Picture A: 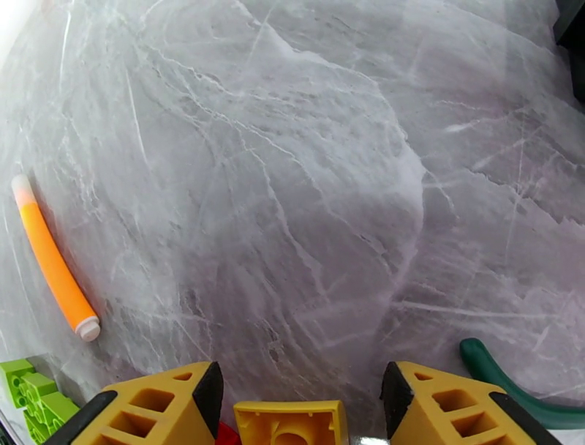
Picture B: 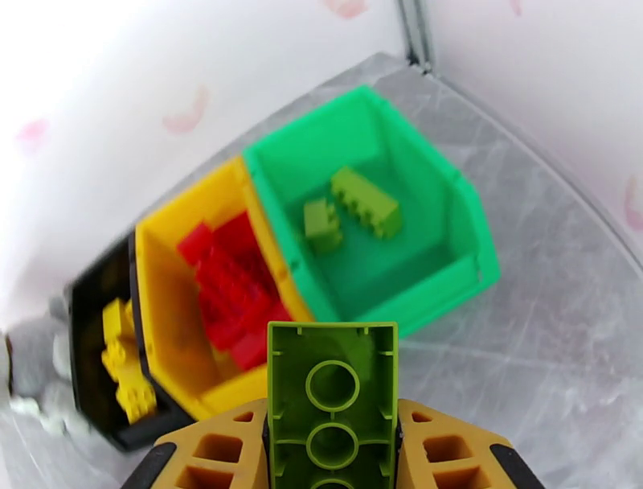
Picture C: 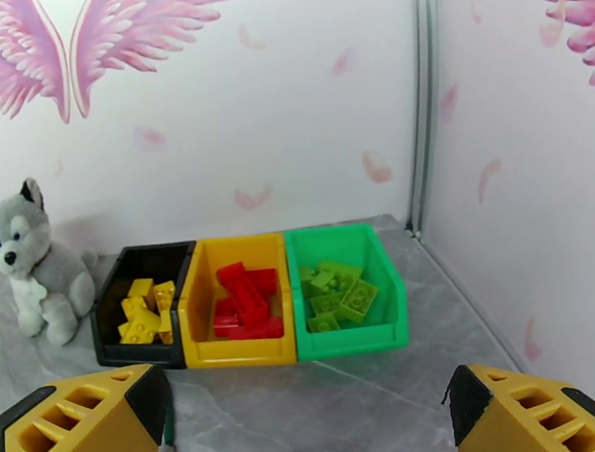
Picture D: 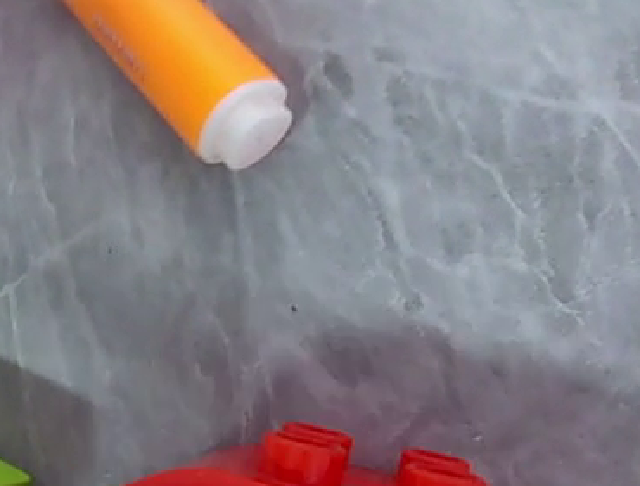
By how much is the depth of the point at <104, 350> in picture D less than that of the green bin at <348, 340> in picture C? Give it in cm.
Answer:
22.7 centimetres
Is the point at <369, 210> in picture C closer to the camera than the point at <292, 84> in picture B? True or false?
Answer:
False
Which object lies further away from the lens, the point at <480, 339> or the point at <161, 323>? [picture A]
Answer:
The point at <161, 323>
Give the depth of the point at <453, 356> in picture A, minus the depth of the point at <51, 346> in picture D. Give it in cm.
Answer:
-2.0 centimetres
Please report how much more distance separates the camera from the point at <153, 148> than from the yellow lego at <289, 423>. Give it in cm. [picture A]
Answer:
4.2 centimetres
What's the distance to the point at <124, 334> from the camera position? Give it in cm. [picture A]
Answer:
11.7 centimetres
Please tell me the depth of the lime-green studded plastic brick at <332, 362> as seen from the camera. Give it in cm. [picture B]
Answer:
7.4 centimetres
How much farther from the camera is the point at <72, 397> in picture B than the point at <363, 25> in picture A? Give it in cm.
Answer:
16.6 centimetres
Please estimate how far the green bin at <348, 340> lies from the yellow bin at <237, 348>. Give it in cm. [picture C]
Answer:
11.6 centimetres
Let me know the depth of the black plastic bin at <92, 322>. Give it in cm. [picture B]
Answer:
28.0 centimetres
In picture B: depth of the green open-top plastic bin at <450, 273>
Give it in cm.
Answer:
20.6 centimetres
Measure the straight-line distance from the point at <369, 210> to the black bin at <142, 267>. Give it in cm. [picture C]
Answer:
41.3 centimetres
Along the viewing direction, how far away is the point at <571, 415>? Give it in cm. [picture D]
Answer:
9.8 centimetres
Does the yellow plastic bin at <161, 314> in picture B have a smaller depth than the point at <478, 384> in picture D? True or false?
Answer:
False
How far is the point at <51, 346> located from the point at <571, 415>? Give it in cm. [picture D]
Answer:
7.9 centimetres
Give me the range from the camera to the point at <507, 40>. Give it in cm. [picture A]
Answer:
9.1 centimetres
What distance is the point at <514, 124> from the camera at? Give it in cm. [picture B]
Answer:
34.4 centimetres
